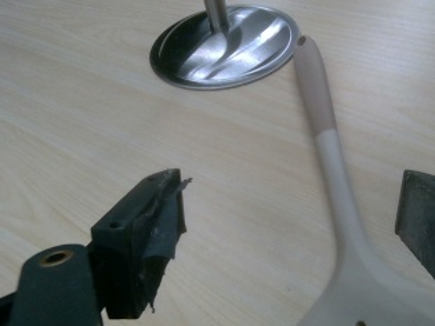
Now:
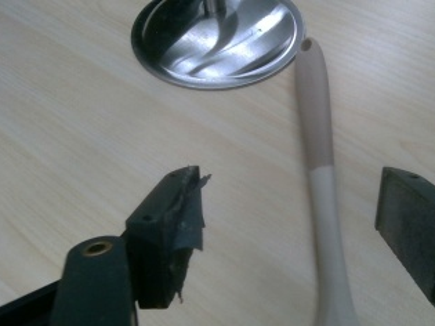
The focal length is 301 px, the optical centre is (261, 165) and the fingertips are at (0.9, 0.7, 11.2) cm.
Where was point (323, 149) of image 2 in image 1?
[325, 117]
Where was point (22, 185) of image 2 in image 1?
[65, 181]
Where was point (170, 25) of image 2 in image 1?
[182, 43]
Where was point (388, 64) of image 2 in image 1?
[387, 51]
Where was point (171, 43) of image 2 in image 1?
[186, 57]
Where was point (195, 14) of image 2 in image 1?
[204, 33]
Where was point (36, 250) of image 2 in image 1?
[79, 229]
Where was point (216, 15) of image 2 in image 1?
[220, 30]
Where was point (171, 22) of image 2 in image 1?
[183, 41]
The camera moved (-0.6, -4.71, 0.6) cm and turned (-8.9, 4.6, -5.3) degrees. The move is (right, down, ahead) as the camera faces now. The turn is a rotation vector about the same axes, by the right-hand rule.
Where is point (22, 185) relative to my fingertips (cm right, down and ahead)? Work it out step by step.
In image 1: (65, 181)
Lens distortion: small
Corrected for the turn = (65, 181) rotated by (8.9, -4.6, 5.3) degrees = (28, 113)
Disparity in y = 113 - 185 = -72 px
Pixels from centre = 113 - 165 = -52 px
Depth = (focal length * move down - pixels from centre * move ahead) / disparity = (301 * (-4.71) - (-52) * 0.6) / (-72) = (-1417.71 - (-31.2)) / (-72) = -1386.51 / (-72) = 19.3 cm
Right of the camera ~ -15.5 cm
Down from the camera ~ 1.3 cm
Offset = (right, down, depth) - fingertips = (-15.5, 1.3, 19.3) - (0.9, 0.7, 11.2) = (-16.4, 0.6, 8.1) cm
Would the fingertips close on that exact spot? no
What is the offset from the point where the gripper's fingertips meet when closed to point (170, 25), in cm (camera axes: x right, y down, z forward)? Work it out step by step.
In image 1: (182, 43)
Lens distortion: small
Corrected for the turn = (182, 43) rotated by (8.9, -4.6, 5.3) degrees = (163, -29)
Disparity in y = -29 - 25 = -54 px
Pixels from centre = -29 - 165 = -194 px
Depth = (focal length * move down - pixels from centre * move ahead) / disparity = (301 * (-4.71) - (-194) * 0.6) / (-54) = (-1417.71 - (-116.4)) / (-54) = -1301.31 / (-54) = 24.1 cm
Right of the camera = (x - centre x) * depth / focal length = (170 - 261) * 24.1 / 301 = -7.3 cm
Down from the camera = (y - centre y) * depth / focal length = (25 - 165) * 24.1 / 301 = -11.2 cm
Offset = (right, down, depth) - fingertips = (-7.3, -11.2, 24.1) - (0.9, 0.7, 11.2) = (-8.2, -11.9, 12.9) cm
Would the fingertips close on that exact spot? no
